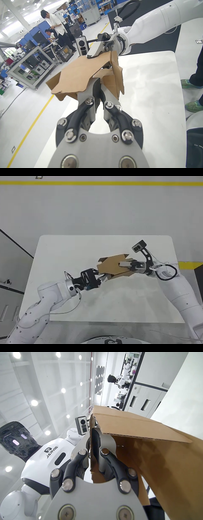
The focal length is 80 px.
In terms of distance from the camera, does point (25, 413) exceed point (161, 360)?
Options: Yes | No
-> Yes
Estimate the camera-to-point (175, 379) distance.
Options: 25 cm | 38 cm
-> 38 cm
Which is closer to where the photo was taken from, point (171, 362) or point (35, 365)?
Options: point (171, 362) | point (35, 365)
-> point (171, 362)
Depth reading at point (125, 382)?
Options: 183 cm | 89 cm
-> 183 cm
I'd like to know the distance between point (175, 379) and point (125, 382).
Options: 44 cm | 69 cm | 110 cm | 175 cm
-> 175 cm
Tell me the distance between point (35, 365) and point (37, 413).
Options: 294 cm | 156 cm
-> 156 cm
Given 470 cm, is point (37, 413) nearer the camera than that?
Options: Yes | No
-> Yes
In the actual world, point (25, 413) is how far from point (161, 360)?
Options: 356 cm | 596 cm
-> 356 cm
